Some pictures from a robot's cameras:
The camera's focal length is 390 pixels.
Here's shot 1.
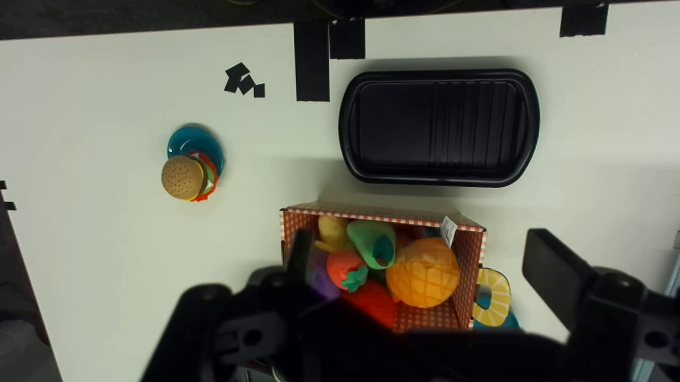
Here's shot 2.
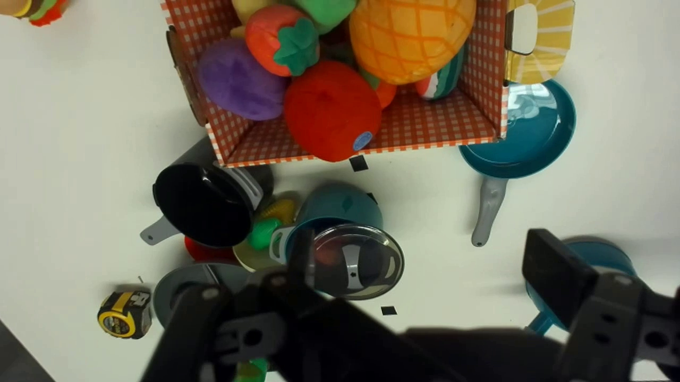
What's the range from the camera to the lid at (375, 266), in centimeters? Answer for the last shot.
44 cm, roughly.
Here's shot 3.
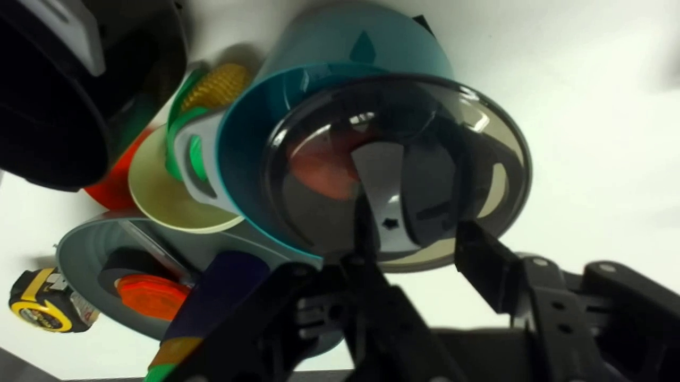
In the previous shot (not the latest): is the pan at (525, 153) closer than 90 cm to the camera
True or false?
True.
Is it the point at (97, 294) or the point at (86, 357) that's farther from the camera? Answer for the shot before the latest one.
The point at (86, 357) is farther.
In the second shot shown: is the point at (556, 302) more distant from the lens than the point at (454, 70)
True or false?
False.
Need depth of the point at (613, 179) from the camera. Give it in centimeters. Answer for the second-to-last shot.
The depth is 44 cm.
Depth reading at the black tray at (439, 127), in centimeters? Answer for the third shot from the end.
Roughly 53 cm.
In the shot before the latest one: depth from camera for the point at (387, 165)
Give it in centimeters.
That's 47 cm.
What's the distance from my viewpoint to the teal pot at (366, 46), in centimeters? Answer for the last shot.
15 cm from the camera.
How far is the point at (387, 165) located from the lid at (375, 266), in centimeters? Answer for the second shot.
Approximately 12 cm.
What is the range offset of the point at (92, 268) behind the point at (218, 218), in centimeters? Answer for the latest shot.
By about 12 cm.
